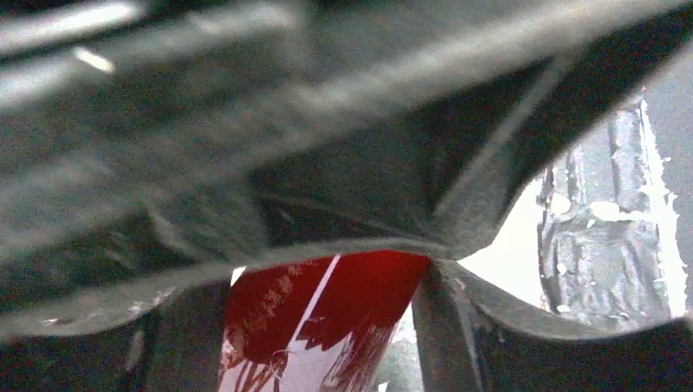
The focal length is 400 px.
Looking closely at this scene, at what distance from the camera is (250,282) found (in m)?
0.107

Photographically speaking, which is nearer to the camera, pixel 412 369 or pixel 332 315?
pixel 332 315

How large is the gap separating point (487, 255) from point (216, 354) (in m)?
0.223

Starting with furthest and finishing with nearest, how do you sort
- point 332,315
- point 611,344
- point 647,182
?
point 647,182 > point 332,315 > point 611,344

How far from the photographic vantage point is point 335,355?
11.6 cm

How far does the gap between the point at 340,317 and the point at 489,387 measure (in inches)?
1.90

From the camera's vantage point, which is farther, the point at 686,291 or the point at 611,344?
the point at 686,291

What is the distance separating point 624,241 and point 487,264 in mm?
90

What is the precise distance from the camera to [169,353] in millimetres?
73

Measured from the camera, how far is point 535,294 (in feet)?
0.892

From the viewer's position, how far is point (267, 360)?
0.110 m

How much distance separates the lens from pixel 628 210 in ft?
0.922

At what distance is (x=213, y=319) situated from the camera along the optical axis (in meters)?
0.102

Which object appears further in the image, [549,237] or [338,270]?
[549,237]

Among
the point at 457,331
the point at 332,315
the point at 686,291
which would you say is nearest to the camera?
the point at 457,331

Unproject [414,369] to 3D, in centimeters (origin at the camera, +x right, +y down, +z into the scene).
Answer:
(4.4, 11.5, 26.7)

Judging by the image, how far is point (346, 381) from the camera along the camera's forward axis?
124mm

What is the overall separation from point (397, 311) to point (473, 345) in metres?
0.043

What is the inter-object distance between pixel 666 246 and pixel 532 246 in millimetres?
81

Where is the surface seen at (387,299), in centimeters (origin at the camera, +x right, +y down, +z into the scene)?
(1.1, 2.9, 11.2)

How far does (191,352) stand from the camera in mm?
85

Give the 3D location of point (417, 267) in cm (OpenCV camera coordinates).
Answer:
(2.0, 2.0, 11.4)

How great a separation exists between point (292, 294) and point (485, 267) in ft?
0.690
